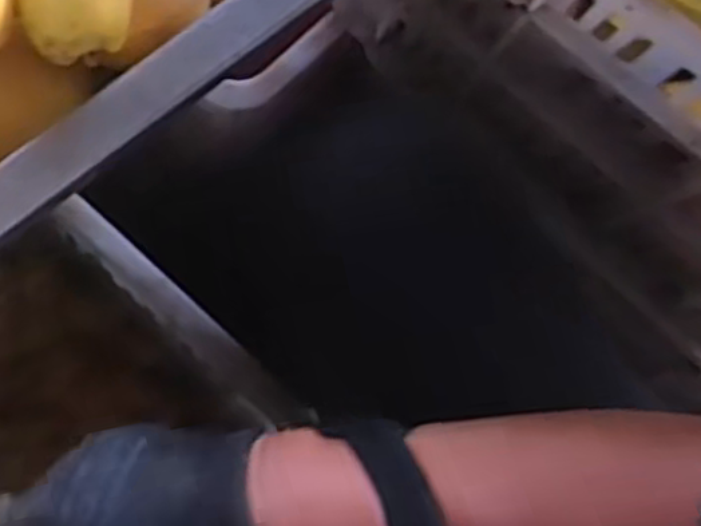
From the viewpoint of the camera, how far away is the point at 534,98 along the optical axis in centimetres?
54.0

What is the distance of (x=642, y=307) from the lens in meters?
0.643

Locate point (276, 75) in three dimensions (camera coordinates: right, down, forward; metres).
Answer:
(-0.050, -0.121, 0.602)

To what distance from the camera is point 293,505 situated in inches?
13.98

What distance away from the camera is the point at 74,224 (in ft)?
1.819

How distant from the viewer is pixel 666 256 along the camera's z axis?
0.593 meters

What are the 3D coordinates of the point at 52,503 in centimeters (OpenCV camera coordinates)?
(-11.6, 9.2, 36.2)

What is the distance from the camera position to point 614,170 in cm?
54.8

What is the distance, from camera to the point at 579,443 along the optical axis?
396 millimetres

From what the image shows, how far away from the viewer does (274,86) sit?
0.603 m

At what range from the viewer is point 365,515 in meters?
0.356
